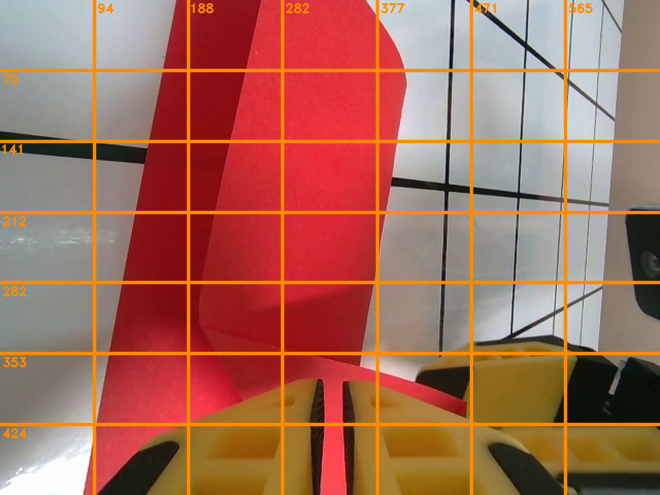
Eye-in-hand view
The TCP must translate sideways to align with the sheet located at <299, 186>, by 1.1 cm to the left.
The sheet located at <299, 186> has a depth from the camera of 13.6 cm.
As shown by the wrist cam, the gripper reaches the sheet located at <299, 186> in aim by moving up.
